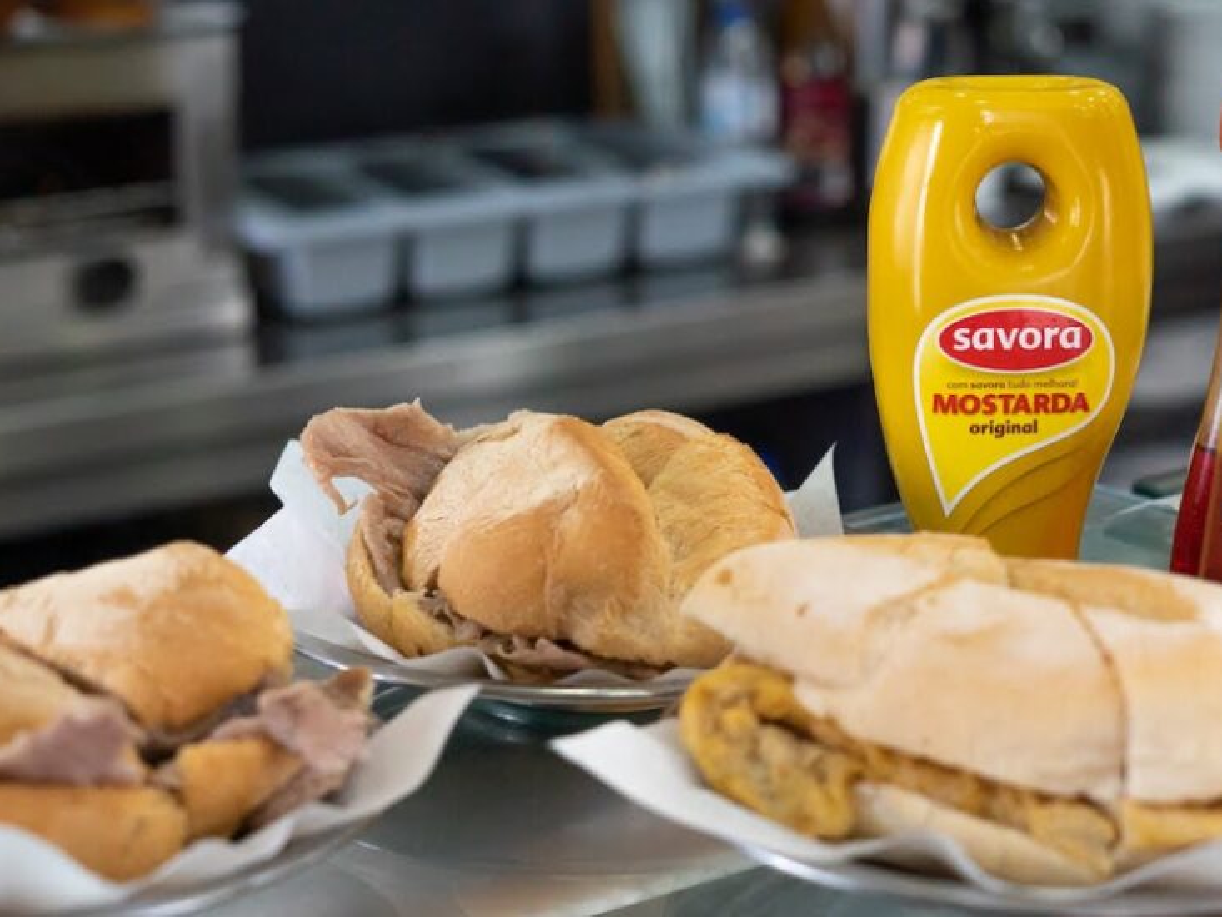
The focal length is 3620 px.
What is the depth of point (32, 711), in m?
0.961
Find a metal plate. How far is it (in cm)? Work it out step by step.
Location: (499, 687)
Opposite edges: (295, 649), (679, 699)
Span in pixels = sqrt((679 - 295)**2 + (699 - 649)**2) = 387 px
True span ~ 11.6 cm
Depth = focal length * true span / span in pixels = 3620 * 11.6 / 387 = 108.5 cm
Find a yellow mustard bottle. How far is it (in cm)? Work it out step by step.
Location: (1006, 302)
Opposite edges: (999, 549), (1017, 77)
Span in pixels = sqrt((1017 - 999)**2 + (549 - 77)**2) = 472 px
True span ~ 15.6 cm
Depth = focal length * true span / span in pixels = 3620 * 15.6 / 472 = 119.6 cm
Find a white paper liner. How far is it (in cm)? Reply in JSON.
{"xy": [1201, 864], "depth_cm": 93.8}
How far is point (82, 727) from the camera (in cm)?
94.4
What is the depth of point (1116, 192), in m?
1.196
